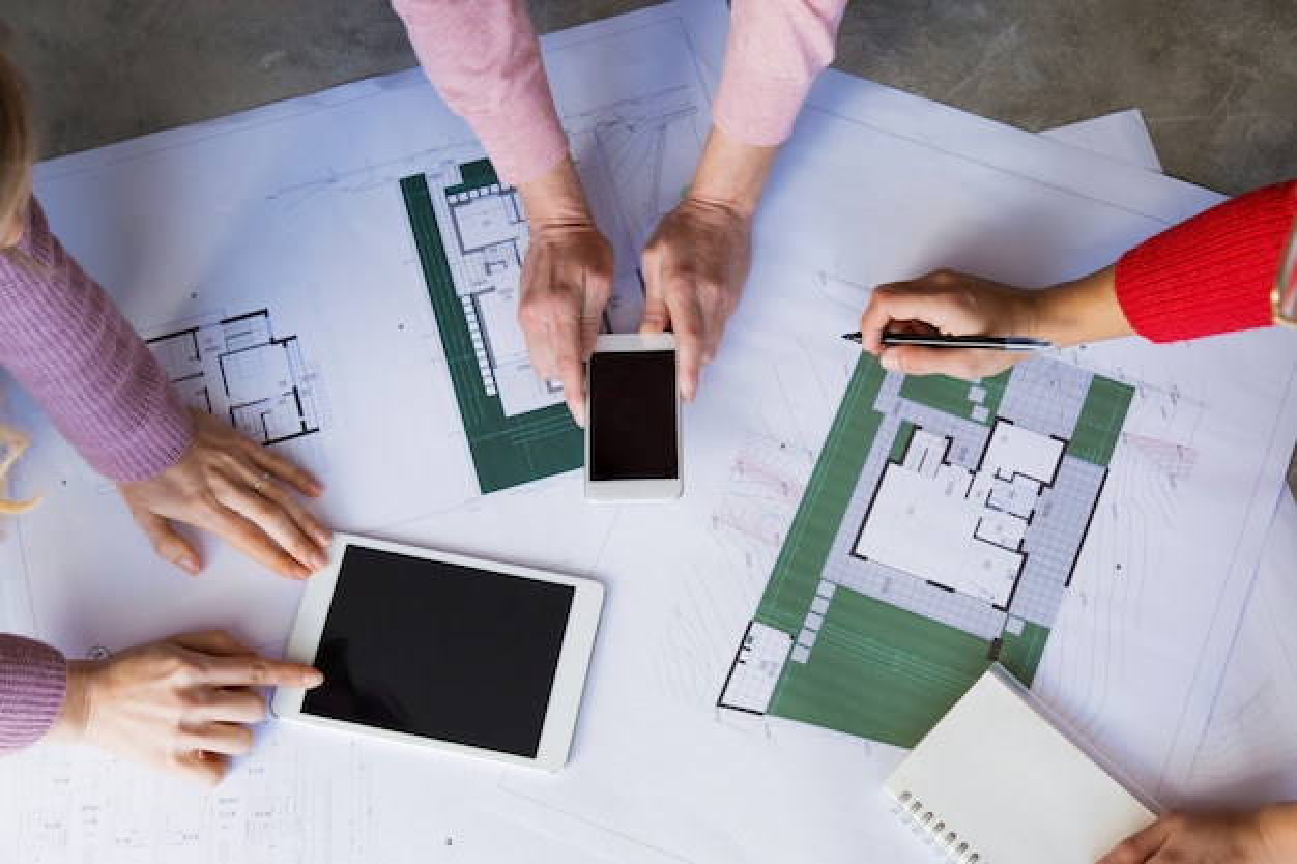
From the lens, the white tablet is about 109.4 cm away.
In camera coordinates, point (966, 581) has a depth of 112.0 cm.
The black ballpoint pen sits 111.5 cm from the camera.
